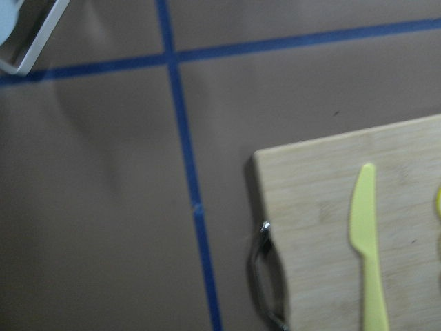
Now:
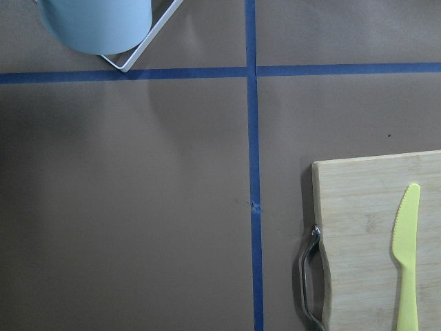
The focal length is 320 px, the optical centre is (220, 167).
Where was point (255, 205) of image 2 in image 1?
[196, 205]
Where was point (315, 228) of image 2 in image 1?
[264, 224]
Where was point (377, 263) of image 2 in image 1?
[335, 255]
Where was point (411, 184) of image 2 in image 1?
[364, 165]
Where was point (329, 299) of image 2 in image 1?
[288, 299]
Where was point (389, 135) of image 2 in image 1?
[336, 113]
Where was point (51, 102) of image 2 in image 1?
out of view
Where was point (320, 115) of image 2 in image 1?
[255, 98]
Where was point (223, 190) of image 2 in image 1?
[158, 196]
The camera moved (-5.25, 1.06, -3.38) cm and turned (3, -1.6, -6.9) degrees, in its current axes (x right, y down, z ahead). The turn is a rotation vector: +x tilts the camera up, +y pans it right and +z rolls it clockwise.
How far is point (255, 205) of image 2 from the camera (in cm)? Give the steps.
Match in image 1: (196, 205)
Lens distortion: small
With the camera's turn undone = (196, 205) rotated by (-3, 1.6, 6.9) degrees = (199, 219)
Disparity in x = 199 - 255 = -56 px
Pixels from centre = 199 - 220 = -21 px
Depth = (focal length * move right - pixels from centre * move ahead) / disparity = (320 * (-5.25) - (-21) * (-3.38)) / (-56) = (-1680 - 70.98) / (-56) = -1750.98 / (-56) = 31.3 cm
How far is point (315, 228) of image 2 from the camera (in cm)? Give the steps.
Match in image 1: (264, 224)
Lens distortion: small
With the camera's turn undone = (264, 224) rotated by (-3, 1.6, 6.9) degrees = (265, 247)
Disparity in x = 265 - 315 = -50 px
Pixels from centre = 265 - 220 = 45 px
Depth = (focal length * move right - pixels from centre * move ahead) / disparity = (320 * (-5.25) - 45 * (-3.38)) / (-50) = (-1680 - (-152.1)) / (-50) = -1527.9 / (-50) = 30.6 cm
